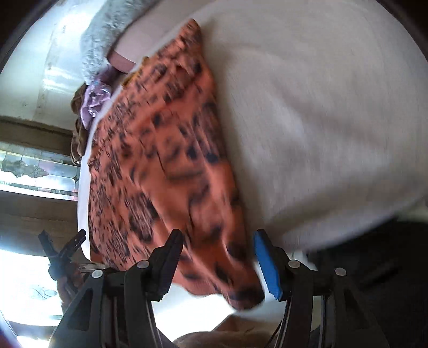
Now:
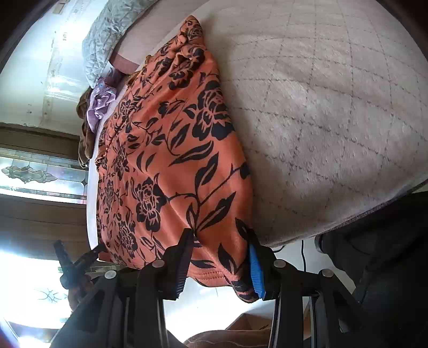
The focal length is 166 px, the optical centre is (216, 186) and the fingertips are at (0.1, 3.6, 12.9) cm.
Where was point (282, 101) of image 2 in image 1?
[276, 130]
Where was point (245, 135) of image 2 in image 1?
[237, 161]
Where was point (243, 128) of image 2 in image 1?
[234, 154]
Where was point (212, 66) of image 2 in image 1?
[209, 81]
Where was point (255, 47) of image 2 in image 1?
[254, 63]
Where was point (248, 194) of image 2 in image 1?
[238, 221]
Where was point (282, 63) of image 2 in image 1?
[280, 87]
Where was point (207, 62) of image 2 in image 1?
[204, 75]
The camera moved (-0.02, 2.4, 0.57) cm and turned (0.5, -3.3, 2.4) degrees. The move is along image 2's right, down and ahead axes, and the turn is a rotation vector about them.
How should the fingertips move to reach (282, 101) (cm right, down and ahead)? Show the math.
Match in image 1: (276, 130)
Lens distortion: too large to triangulate
Estimated depth ≈ 11.7 cm
Right of the camera ≈ 5.6 cm
Down from the camera ≈ -7.2 cm
From the fingertips = (right, down, depth) − fingertips = (5.6, -7.2, 11.7) − (0.1, 3.6, 12.9) = (5.5, -10.8, -1.2) cm
Between the fingers? no
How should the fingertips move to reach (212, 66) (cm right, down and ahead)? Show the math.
Match in image 1: (209, 81)
Lens distortion: too large to triangulate
Estimated depth ≈ 16.1 cm
Right of the camera ≈ -0.4 cm
Down from the camera ≈ -14.6 cm
From the fingertips = (right, down, depth) − fingertips = (-0.4, -14.6, 16.1) − (0.1, 3.6, 12.9) = (-0.5, -18.2, 3.2) cm
Between the fingers? no
